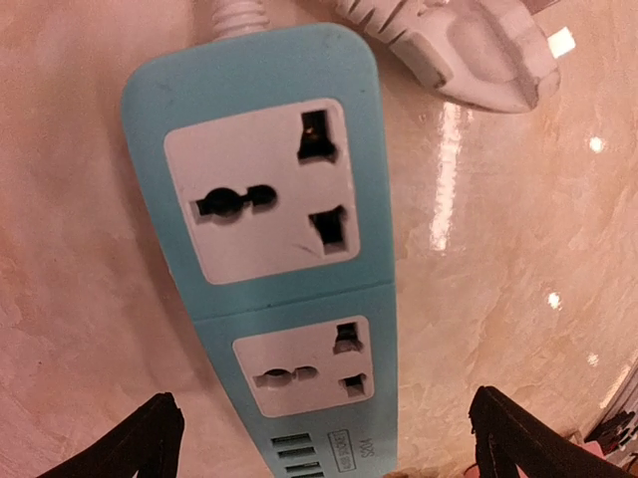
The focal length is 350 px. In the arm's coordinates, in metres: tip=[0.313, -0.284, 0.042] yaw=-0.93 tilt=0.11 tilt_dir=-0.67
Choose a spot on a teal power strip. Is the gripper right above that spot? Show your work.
Teal power strip: pixel (242, 75)
Where the gripper would land: (323, 409)
Offset right in the image ≈ -0.012 m
Offset up in the image ≈ 0.089 m
Image right, in the arm's axes = (cos(yaw), sin(yaw)) = (cos(-0.93), sin(-0.93)) = (0.598, -0.802)
Image up, in the arm's axes = (-sin(yaw), cos(yaw)) = (0.802, 0.598)
Move = offset right * image right + offset up * image up = -0.012 * (0.598, -0.802) + 0.089 * (0.802, 0.598) = (0.064, 0.063) m
Target = tip + move = (0.313, -0.284) + (0.064, 0.063) = (0.377, -0.221) m
Distance to move = sqrt(0.064^2 + 0.063^2) = 0.090 m
Lined up (within 0.02 m)? 0.090 >= 0.02, so no
